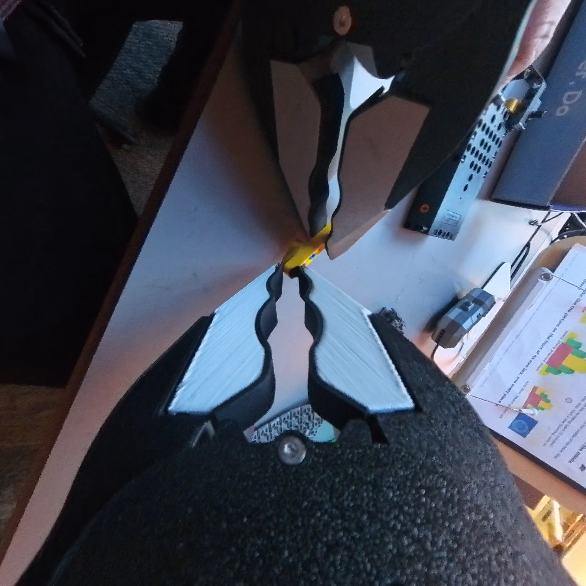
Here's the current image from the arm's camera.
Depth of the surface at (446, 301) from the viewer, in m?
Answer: About 0.370 metres from the camera.
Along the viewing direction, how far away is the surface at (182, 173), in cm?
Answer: 11.4 centimetres or so.
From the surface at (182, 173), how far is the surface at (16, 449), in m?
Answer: 1.219 metres
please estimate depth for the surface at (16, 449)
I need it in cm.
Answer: It's about 79.4 centimetres away.
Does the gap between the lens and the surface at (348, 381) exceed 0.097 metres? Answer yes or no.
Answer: No
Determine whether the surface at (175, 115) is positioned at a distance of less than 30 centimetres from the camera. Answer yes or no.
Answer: No
